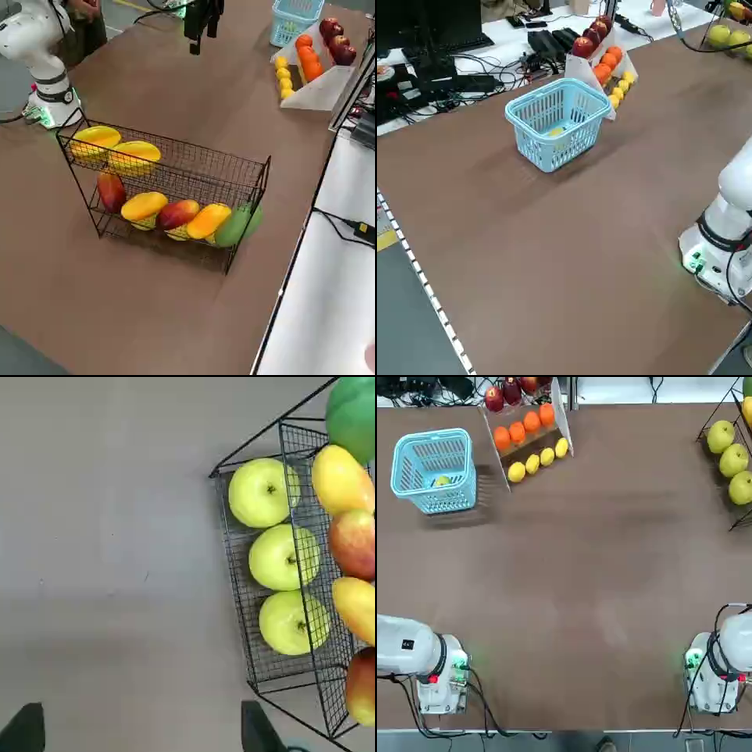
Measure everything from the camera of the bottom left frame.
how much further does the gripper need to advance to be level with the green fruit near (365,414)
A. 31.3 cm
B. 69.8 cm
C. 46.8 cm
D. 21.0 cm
D

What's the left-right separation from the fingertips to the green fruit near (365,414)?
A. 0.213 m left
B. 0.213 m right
B

